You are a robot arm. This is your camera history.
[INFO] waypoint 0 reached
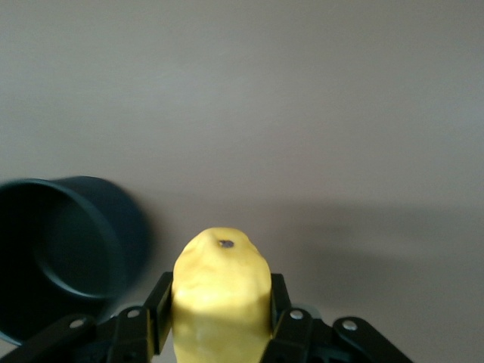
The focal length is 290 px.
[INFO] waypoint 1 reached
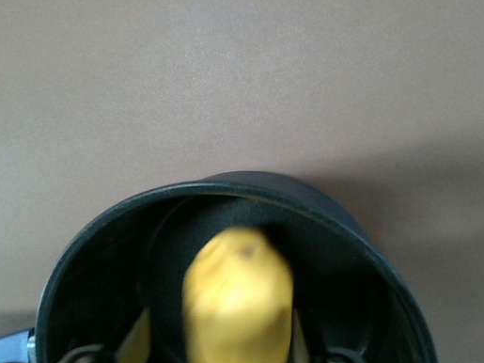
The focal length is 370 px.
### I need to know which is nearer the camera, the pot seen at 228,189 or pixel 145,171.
pot seen at 228,189

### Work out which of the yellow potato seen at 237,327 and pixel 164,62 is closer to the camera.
yellow potato seen at 237,327

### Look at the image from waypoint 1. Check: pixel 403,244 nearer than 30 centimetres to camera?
Yes

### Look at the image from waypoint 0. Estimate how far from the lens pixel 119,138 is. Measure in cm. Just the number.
34.3

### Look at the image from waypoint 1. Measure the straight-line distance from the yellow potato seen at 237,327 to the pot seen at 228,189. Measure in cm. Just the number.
6.8

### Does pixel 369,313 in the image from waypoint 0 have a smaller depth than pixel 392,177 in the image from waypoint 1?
No

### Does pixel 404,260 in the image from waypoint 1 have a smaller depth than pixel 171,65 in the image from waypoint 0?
Yes

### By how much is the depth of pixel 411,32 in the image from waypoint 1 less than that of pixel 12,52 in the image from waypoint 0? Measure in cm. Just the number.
14.8

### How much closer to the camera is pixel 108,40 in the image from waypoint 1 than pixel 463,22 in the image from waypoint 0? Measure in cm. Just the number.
5.7

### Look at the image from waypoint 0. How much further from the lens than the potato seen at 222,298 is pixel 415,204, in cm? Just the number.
18.7

